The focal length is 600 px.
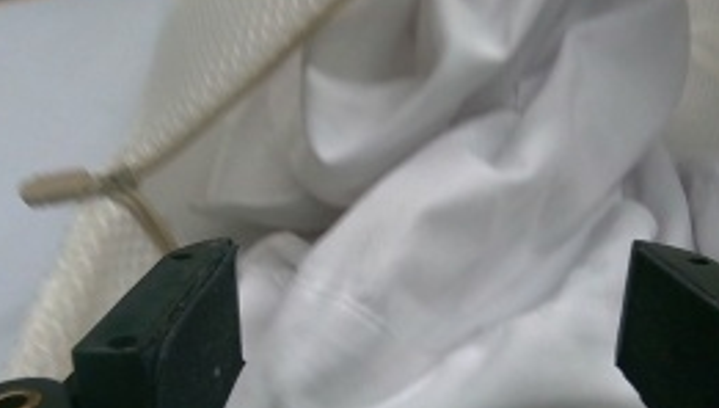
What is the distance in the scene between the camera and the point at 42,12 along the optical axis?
0.387 metres

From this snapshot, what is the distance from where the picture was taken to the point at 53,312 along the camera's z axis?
0.112m

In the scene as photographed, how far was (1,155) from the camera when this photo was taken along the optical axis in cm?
25.3

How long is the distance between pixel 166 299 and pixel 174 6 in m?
0.344

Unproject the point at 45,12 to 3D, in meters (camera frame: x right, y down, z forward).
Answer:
(-0.196, -0.119, 0.387)

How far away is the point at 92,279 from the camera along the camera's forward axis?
13.1 centimetres

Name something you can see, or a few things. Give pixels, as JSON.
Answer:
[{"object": "cloth", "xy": [450, 279]}]

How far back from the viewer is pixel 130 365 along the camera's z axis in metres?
0.064

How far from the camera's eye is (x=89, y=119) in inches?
11.12

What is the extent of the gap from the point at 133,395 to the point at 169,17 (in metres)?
0.343

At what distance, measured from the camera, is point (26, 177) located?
0.241 m

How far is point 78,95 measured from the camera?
30.1 cm

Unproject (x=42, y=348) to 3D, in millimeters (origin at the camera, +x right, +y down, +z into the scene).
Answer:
(-57, 26, 107)

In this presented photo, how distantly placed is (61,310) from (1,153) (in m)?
0.173
